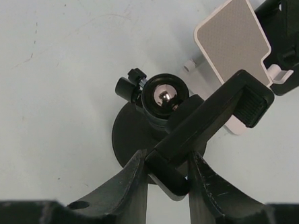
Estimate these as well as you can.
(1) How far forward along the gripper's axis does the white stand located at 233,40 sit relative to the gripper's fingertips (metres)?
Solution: The white stand located at 233,40: 0.134 metres.
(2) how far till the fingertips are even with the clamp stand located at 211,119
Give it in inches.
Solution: 0.4 inches ahead.
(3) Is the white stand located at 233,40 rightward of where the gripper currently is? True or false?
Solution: true
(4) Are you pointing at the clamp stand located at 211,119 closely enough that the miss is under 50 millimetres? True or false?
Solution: true
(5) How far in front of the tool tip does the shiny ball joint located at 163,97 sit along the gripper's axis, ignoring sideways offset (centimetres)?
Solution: Approximately 4.7 centimetres.
